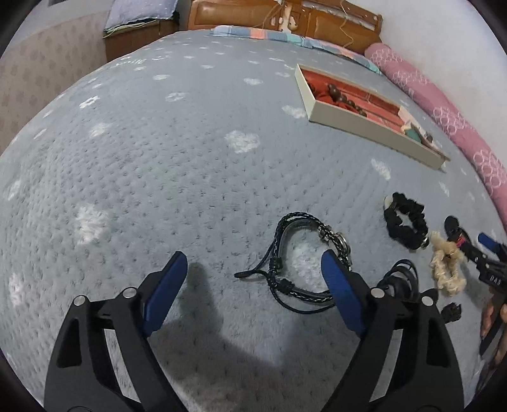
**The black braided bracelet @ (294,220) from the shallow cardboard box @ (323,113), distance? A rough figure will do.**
around 0.18 m

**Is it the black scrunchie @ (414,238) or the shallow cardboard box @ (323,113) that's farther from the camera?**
the shallow cardboard box

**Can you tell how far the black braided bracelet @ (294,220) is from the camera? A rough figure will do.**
around 0.15 m

